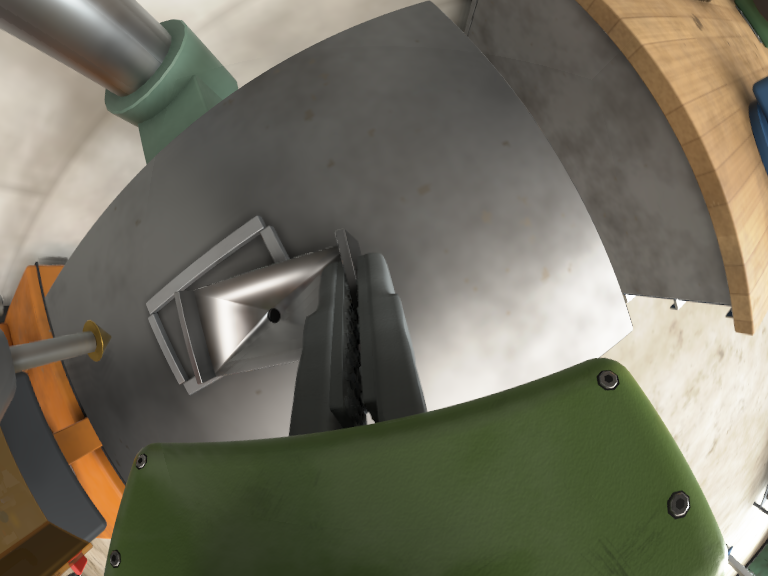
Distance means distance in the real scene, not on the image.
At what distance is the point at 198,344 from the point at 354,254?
9.9 centimetres

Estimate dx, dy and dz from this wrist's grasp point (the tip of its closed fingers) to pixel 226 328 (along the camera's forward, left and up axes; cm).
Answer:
(0.3, 7.1, -3.5)

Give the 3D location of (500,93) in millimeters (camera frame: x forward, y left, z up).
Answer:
(162, -75, 126)

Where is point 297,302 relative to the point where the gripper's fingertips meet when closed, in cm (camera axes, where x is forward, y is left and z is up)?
(0.0, 3.0, -2.1)

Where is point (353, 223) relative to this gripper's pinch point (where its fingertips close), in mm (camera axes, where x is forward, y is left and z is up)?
(26, 5, 23)

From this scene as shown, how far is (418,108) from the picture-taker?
0.543ft

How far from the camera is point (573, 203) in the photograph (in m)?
0.16

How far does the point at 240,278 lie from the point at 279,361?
47mm

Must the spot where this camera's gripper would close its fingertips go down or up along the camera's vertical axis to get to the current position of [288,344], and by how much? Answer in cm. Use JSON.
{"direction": "down", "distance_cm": 4.2}

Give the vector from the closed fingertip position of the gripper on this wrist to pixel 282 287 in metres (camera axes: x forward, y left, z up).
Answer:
(0.000, 0.037, -0.013)

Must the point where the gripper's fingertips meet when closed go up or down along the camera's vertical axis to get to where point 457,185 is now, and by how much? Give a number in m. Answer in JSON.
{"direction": "up", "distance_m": 0.045}

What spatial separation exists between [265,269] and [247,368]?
0.175 feet

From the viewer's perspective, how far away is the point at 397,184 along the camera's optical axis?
16.9 centimetres

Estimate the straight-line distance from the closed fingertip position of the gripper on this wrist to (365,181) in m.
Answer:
0.05

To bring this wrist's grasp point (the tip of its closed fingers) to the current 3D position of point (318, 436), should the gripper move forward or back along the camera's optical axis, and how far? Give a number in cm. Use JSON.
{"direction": "back", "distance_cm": 9.7}

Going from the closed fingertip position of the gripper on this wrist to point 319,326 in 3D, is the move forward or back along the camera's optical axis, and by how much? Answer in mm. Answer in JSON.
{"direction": "back", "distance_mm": 54}

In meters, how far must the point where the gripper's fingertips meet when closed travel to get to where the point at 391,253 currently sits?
0.03

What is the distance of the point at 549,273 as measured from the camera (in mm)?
166

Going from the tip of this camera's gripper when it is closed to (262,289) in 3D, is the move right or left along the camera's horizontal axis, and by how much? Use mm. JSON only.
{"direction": "left", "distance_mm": 48}

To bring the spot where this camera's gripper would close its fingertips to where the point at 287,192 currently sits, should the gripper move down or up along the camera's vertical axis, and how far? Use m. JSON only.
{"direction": "up", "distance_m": 0.044}
